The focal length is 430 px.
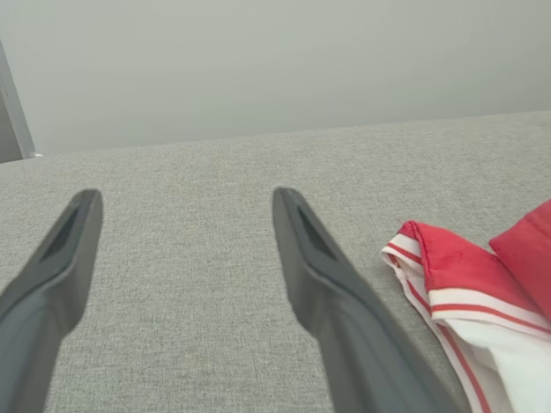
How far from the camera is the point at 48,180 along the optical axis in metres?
0.403

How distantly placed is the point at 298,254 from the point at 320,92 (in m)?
0.660

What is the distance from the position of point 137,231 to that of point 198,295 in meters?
0.087

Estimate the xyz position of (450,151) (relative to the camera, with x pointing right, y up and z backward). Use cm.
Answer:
(15.6, 5.2, -43.6)

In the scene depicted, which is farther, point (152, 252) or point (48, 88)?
point (48, 88)

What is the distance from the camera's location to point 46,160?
455 millimetres

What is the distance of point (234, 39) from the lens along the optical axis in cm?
64.9

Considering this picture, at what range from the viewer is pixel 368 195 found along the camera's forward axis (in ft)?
1.206

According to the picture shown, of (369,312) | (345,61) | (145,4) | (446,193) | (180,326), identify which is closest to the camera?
(369,312)

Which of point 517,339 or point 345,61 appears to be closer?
point 517,339

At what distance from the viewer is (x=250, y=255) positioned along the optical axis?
1.010 ft

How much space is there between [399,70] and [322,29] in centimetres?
14.1

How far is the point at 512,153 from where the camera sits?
0.427 m

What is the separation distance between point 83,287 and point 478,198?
34.0 centimetres

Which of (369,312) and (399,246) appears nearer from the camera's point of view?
(369,312)

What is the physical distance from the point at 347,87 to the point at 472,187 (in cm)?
38.5

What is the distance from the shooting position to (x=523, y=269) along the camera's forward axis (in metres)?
0.261

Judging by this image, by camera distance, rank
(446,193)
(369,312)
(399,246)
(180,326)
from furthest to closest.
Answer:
(446,193)
(399,246)
(180,326)
(369,312)

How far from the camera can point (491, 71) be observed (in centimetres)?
73.6

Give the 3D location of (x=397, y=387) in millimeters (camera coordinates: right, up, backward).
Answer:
(17, -26, -69)

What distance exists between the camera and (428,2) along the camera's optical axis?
2.160 feet

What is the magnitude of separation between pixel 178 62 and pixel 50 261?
640 mm

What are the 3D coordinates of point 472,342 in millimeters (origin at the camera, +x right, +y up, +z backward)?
(90, -63, -231)
